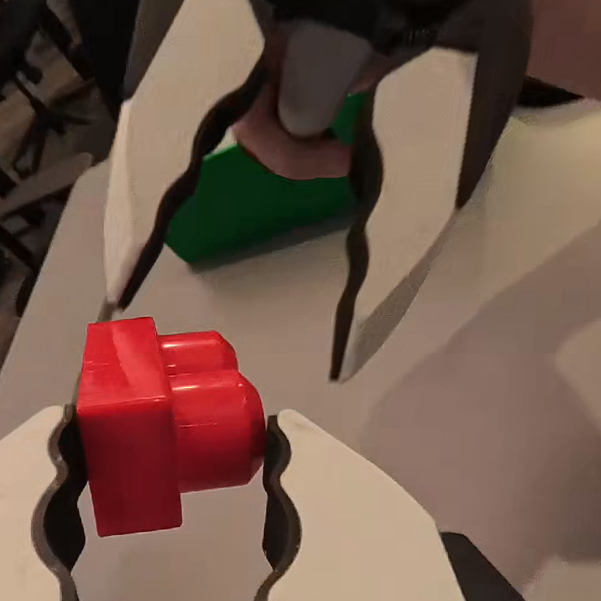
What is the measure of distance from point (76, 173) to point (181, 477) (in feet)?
3.878

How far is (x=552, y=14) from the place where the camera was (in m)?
0.320

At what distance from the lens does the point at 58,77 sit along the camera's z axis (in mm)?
3893

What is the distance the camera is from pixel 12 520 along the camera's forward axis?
82 mm

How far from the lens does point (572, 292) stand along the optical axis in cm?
41.9

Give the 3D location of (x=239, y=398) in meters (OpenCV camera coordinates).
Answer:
(-0.013, 0.021, 0.130)

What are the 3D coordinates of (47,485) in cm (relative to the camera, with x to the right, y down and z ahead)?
(-4.0, 2.9, 9.1)

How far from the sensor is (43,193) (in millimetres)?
1210

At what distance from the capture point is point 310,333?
0.501 meters

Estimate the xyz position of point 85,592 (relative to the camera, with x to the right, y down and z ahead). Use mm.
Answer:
(-165, 224, 426)

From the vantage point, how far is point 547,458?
0.354 metres

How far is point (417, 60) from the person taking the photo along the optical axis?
202 millimetres

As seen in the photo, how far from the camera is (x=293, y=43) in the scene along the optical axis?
23.0 centimetres
